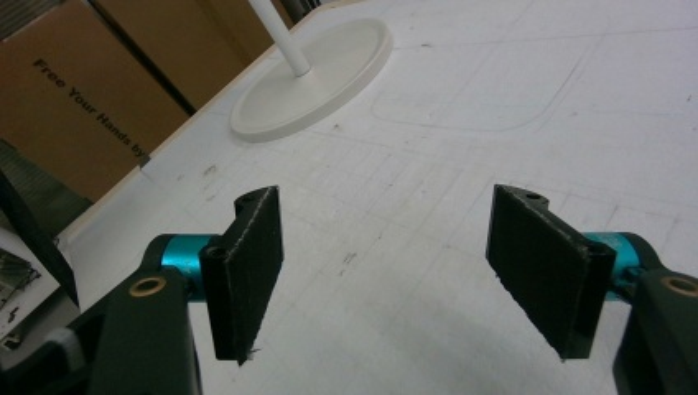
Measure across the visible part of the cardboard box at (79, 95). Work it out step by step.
Actual span ≈ 61.1 cm
Opposite edges: (19, 150), (128, 52)
Apparent span = √((128 − 19)² + (150 − 52)²) = 147 px
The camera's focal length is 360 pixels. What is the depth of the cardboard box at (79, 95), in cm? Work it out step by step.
Depth = focal length × actual span / apparent span = 360 × 61.1 / 147 = 149.6 cm
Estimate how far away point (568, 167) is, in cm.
17.7
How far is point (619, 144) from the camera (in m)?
0.172
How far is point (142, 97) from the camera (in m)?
1.686
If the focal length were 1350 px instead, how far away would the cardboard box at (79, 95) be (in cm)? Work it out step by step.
Depth = focal length × actual span / apparent span = 1350 × 61.1 / 147 = 561.1 cm
